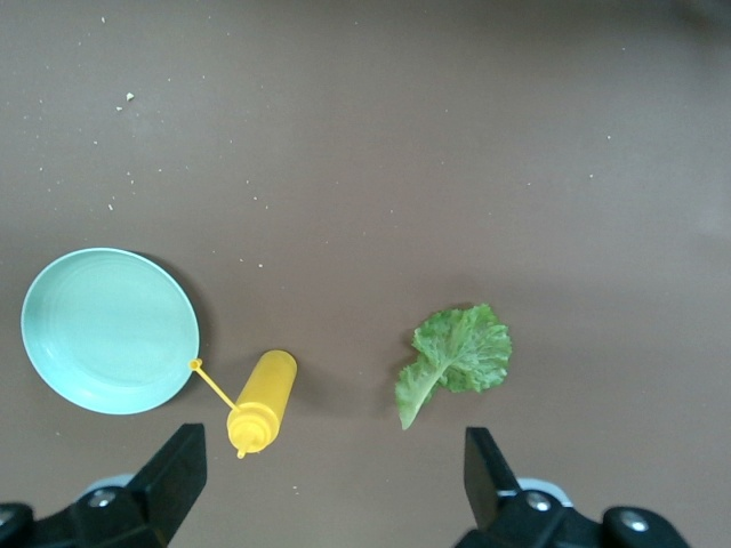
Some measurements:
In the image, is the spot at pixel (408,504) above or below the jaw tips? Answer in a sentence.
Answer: In the image, the spot at pixel (408,504) is below the jaw tips.
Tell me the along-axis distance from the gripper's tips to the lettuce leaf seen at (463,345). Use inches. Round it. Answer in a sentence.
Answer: The gripper's remaining advance to be level with the lettuce leaf seen at (463,345) is 14 inches.
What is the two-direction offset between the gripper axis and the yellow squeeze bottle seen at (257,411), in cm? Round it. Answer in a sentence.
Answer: It's 9 centimetres left and 9 centimetres down in the gripper's frame.
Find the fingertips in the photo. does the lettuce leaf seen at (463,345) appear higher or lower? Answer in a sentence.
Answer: In the photo, the lettuce leaf seen at (463,345) appears higher than the fingertips.
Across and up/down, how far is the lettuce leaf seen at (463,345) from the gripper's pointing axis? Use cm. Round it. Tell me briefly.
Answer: The gripper should go 13 centimetres right and 6 centimetres down.
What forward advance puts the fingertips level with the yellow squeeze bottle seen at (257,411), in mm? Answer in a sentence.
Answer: For the fingertips to be even with the yellow squeeze bottle seen at (257,411), the arm must advance 221 millimetres.
